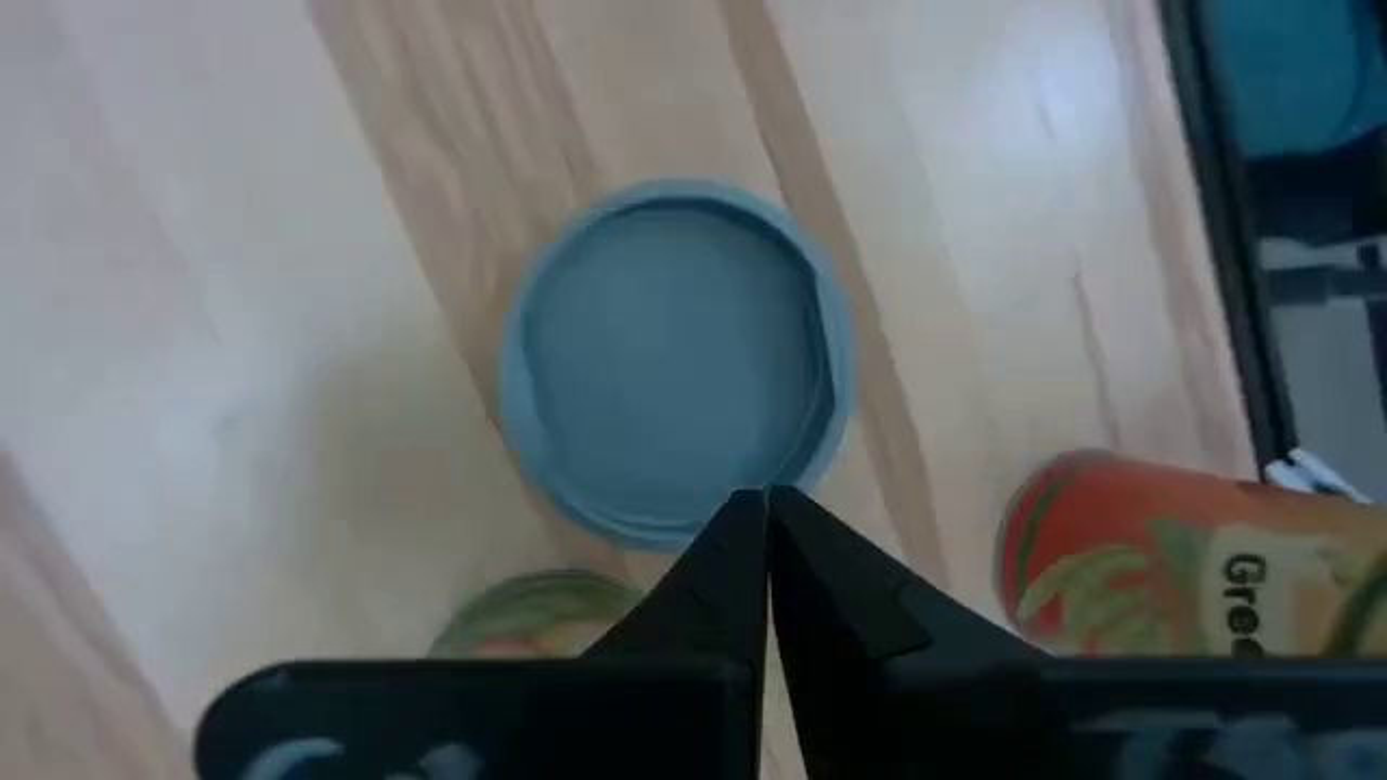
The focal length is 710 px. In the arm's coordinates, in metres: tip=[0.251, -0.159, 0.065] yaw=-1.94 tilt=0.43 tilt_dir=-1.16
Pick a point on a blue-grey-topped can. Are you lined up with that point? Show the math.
Blue-grey-topped can: at (672, 358)
Going straight down, the gripper lands at: (656, 461)
Gap right in the picture ≈ 0.004 m
Gap up in the picture ≈ 0.025 m
Picture right, in the arm's axes = (cos(yaw), sin(yaw)) = (cos(-1.94), sin(-1.94)) = (-0.361, -0.933)
Picture up, in the arm's axes = (-sin(yaw), cos(yaw)) = (0.933, -0.361)
Move = gap right * picture right + gap up * picture up = 0.004 * (-0.361, -0.933) + 0.025 * (0.933, -0.361) = (0.022, -0.013) m
New position = tip + move = (0.251, -0.159) + (0.022, -0.013) = (0.273, -0.172) m
Length of the move = sqrt(0.022^2 + (-0.013)^2) = 0.026 m
Lined up (within 0.02 m)? 0.026 >= 0.02, so no
